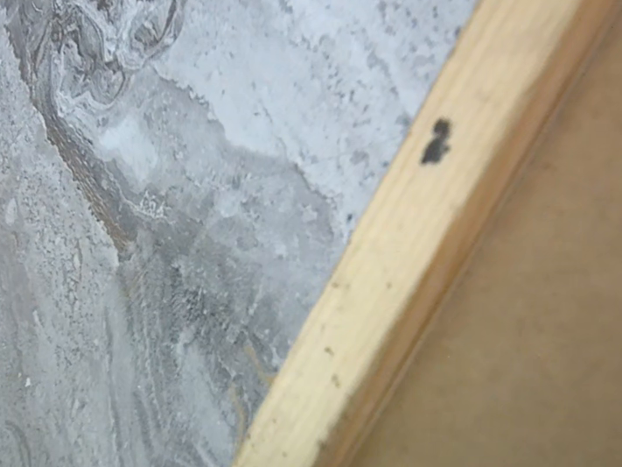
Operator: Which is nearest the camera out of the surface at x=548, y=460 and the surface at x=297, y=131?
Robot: The surface at x=548, y=460.
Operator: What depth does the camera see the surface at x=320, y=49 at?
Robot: About 13.6 centimeters.
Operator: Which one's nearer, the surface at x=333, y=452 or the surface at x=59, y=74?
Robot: The surface at x=333, y=452.
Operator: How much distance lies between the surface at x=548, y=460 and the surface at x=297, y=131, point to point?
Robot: About 8.1 centimeters.
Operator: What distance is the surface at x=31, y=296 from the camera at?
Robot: About 19.8 centimeters.
